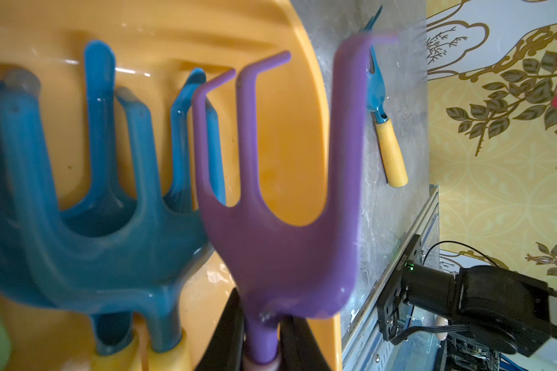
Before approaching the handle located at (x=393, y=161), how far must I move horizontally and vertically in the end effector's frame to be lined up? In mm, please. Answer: Right 187 mm / down 20 mm
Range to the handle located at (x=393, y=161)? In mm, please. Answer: About 290 mm
